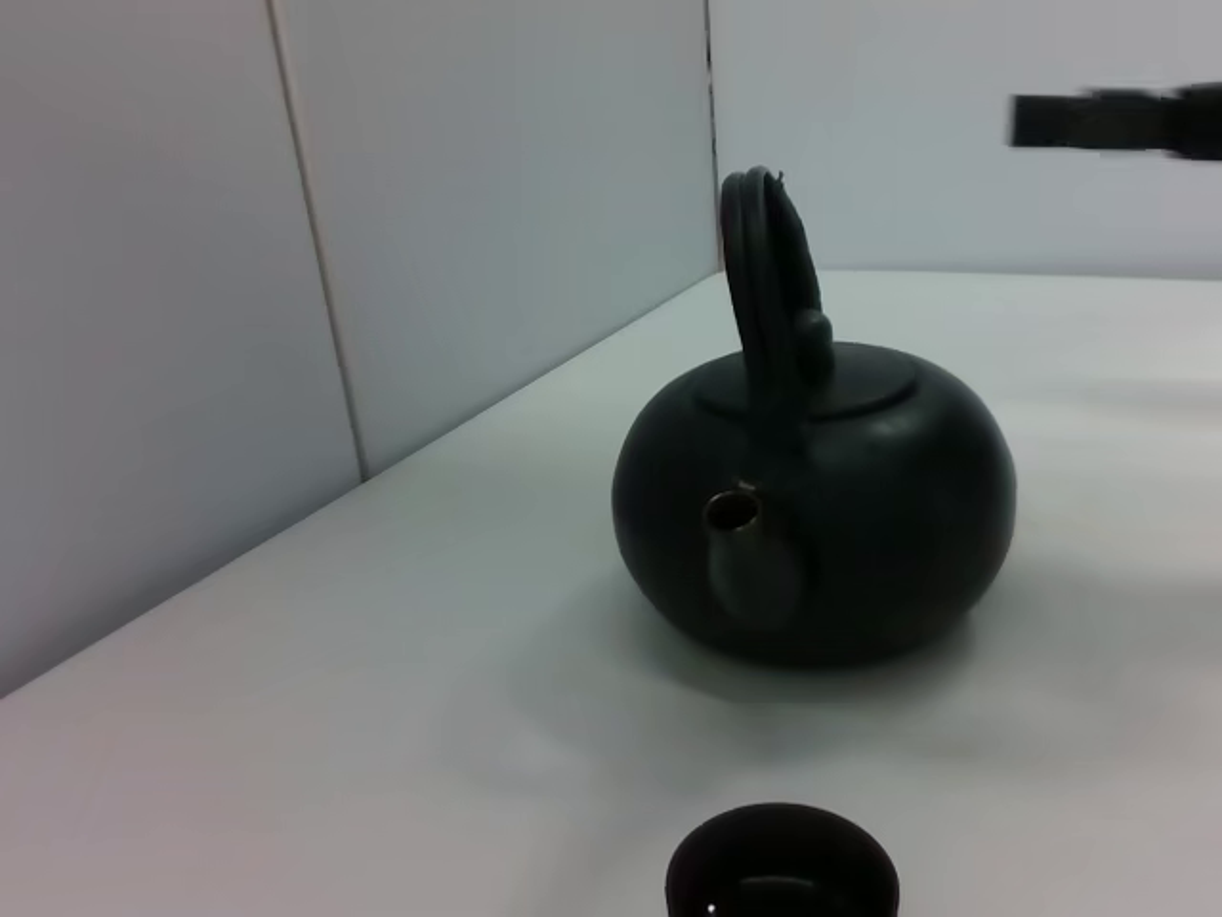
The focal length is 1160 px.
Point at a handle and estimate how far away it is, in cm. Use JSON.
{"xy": [770, 272], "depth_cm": 34.1}
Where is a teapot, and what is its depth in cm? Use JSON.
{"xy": [812, 491], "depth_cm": 33.9}
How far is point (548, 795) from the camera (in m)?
0.339
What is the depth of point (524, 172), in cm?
64.8
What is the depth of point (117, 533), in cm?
46.4
